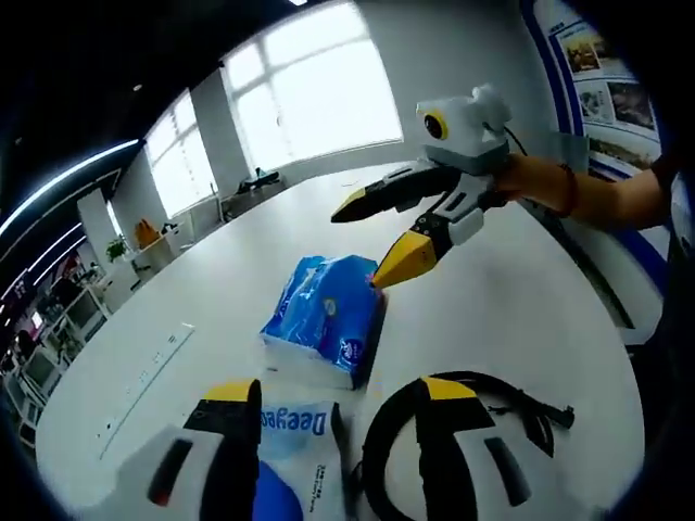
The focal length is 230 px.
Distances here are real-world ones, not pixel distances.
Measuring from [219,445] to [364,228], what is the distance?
1.495ft

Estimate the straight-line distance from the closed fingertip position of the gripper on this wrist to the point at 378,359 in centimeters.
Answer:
8.4

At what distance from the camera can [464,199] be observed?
141 mm

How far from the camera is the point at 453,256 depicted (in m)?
0.303

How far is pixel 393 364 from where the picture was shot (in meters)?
0.188

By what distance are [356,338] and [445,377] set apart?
0.274 ft

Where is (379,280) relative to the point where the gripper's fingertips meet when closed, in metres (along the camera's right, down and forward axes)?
(0.025, -0.045, 0.023)

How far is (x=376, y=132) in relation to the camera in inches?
77.28

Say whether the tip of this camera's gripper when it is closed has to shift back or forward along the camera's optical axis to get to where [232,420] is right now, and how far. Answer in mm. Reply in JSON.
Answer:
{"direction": "back", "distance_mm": 59}

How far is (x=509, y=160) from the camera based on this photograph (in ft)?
0.493

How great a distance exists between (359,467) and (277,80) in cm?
299.4

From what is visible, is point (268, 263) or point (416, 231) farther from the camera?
point (268, 263)

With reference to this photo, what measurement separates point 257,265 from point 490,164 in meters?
0.435

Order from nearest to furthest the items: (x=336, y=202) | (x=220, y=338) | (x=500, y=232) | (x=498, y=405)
1. (x=498, y=405)
2. (x=220, y=338)
3. (x=500, y=232)
4. (x=336, y=202)

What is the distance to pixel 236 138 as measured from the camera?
2.342 m

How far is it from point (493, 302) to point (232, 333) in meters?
0.323

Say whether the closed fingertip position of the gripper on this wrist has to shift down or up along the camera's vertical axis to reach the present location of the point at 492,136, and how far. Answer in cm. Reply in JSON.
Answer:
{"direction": "up", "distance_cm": 15.4}

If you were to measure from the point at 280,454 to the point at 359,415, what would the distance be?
0.068m

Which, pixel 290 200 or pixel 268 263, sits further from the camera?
pixel 290 200

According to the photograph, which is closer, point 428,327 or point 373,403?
point 373,403

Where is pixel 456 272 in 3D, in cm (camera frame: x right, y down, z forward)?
(14.4, 0.2, 27.1)

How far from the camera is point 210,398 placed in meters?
0.077

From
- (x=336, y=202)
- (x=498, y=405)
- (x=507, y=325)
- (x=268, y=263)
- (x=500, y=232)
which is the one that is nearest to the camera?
(x=498, y=405)

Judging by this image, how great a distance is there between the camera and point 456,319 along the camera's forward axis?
8.21 inches

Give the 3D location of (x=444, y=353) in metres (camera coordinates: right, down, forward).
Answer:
(0.089, 0.072, 0.181)

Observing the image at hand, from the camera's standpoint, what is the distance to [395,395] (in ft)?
0.491

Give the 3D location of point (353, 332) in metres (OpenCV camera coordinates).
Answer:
(0.008, 0.054, 0.198)
